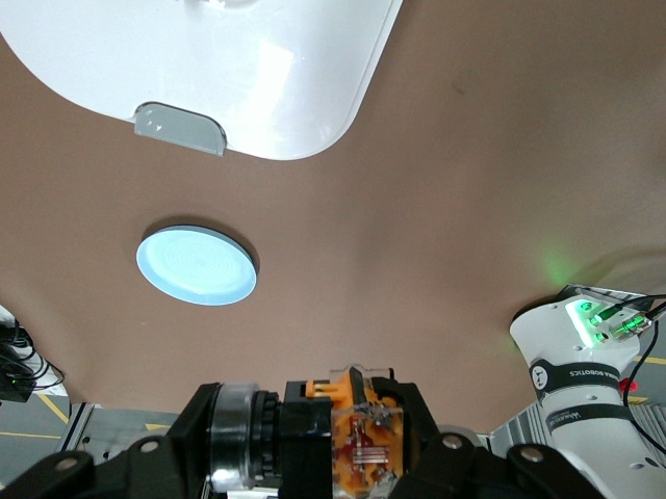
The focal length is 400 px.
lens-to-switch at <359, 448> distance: 5.2 inches.
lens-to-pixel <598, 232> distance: 22.3 inches.
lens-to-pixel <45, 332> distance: 32.6 inches.
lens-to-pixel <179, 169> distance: 20.2 inches.
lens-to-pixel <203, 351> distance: 34.1 inches.
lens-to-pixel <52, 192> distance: 21.6 inches.
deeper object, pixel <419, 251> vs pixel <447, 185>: Pixel <419, 251>.
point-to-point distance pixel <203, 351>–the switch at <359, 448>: 31.7 inches.
